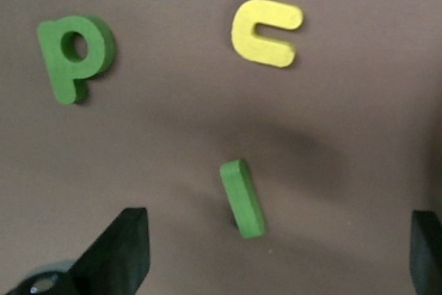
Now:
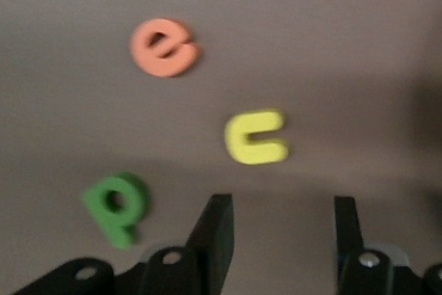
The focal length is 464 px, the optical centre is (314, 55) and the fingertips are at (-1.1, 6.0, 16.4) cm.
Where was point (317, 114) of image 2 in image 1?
[341, 29]
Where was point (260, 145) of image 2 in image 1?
[265, 41]
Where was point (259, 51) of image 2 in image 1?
out of view
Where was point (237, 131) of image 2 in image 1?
[245, 16]
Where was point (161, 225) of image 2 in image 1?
[119, 92]
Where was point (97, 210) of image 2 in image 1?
[50, 50]
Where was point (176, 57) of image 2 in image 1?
out of view
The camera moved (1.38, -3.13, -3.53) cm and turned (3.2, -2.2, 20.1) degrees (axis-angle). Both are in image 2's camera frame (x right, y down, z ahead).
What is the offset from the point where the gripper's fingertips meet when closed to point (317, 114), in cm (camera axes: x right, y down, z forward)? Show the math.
Match in image 1: (341, 29)
Lens distortion: small
With the camera's turn undone = (341, 29) rotated by (-3.2, 2.2, -20.1) degrees = (352, 44)
Disparity in y = 44 − 114 = -70 px
Pixels from centre = 44 − 55 = -11 px
Depth = (focal length × move down − pixels from centre × move ahead) ÷ disparity = (464 × (-3.13) − (-11) × (-3.53)) ÷ (-70) = (-1452.32 − 38.83) ÷ (-70) = -1491.15 ÷ (-70) = 21.3 cm
Right of the camera = (x − centre x) × depth ÷ focal length = (317 − 314) × 21.3 ÷ 464 = 0.1 cm
Down from the camera = (y − centre y) × depth ÷ focal length = (114 − 55) × 21.3 ÷ 464 = 2.7 cm
Offset = (right, down, depth) − fingertips = (0.1, 2.7, 21.3) − (-1.1, 6.0, 16.4) = (1.2, -3.3, 4.9) cm
Would the fingertips close on that exact spot? no
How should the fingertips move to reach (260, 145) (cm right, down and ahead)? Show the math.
Match in image 1: (265, 41)
Lens distortion: small
With the camera's turn undone = (265, 41) rotated by (-3.2, 2.2, -20.1) degrees = (285, 81)
Disparity in y = 81 − 145 = -64 px
Pixels from centre = 81 − 55 = 26 px
Depth = (focal length × move down − pixels from centre × move ahead) ÷ disparity = (464 × (-3.13) − 26 × (-3.53)) ÷ (-64) = (-1452.32 − (-91.78)) ÷ (-64) = -1360.54 ÷ (-64) = 21.3 cm
Right of the camera = (x − centre x) × depth ÷ focal length = (260 − 314) × 21.3 ÷ 464 = -2.5 cm
Down from the camera = (y − centre y) × depth ÷ focal length = (145 − 55) × 21.3 ÷ 464 = 4.1 cm
Offset = (right, down, depth) − fingertips = (-2.5, 4.1, 21.3) − (-1.1, 6.0, 16.4) = (-1.4, -1.9, 4.9) cm
Would the fingertips close on that exact spot? no
